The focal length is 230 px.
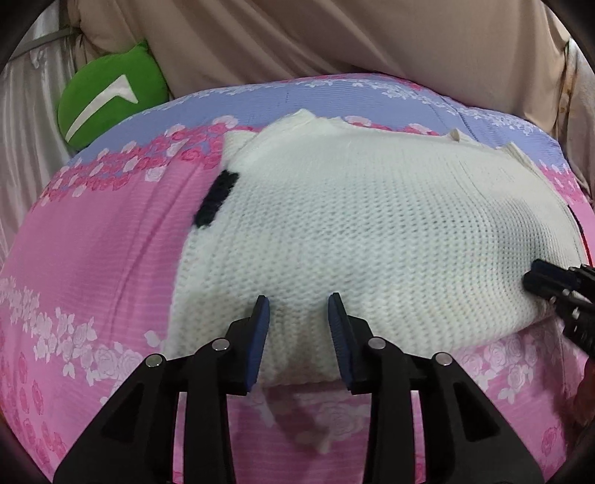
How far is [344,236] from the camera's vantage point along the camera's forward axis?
0.136m

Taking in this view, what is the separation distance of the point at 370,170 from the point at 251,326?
5.78 inches

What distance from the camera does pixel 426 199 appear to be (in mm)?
149

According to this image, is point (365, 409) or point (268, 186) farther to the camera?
point (268, 186)

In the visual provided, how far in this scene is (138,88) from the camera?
385mm

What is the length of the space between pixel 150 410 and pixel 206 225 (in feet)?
0.366

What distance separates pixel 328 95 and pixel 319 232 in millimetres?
317

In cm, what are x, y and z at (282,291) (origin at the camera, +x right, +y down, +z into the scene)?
(-0.7, 2.6, 12.1)

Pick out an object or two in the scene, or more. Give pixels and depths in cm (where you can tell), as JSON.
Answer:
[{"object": "green cushion", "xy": [108, 97]}, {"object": "small white knitted garment", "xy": [335, 231], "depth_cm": 13.8}]

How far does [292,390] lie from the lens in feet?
0.350

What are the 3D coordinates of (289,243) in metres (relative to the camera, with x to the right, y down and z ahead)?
(-0.004, 0.000, 0.135)

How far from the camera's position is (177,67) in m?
0.404

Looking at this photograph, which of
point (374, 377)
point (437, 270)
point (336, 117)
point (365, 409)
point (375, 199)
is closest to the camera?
point (374, 377)

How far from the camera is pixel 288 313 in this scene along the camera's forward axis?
11.6 cm

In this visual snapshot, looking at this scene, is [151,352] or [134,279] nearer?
[151,352]

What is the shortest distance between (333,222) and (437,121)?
0.345 m

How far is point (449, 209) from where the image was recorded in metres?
0.141

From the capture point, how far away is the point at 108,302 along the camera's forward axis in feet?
0.458
